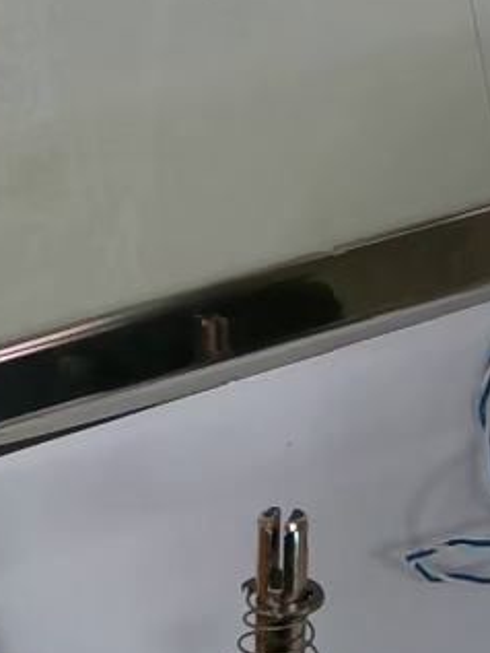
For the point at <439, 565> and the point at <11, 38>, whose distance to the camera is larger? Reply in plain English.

Between the point at <439, 565> and the point at <11, 38>, the one lying at greater depth is the point at <439, 565>.

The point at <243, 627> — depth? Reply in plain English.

The point at <243, 627> appears at a camera distance of 0.169 metres.

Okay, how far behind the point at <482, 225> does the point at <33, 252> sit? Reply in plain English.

The depth offset of the point at <33, 252> relative to the point at <482, 225> is 0.022 metres.

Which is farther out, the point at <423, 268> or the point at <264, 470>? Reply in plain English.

In this photo, of the point at <423, 268> and the point at <264, 470>, the more distant one is the point at <264, 470>.

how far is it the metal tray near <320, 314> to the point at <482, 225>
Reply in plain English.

The distance separating the metal tray near <320, 314> and the point at <482, 225> is roughly 0.029 metres.

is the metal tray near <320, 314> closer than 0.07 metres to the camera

No

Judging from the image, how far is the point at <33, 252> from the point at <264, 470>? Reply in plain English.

The distance separating the point at <33, 252> and the point at <264, 470> is roughly 0.061 metres.

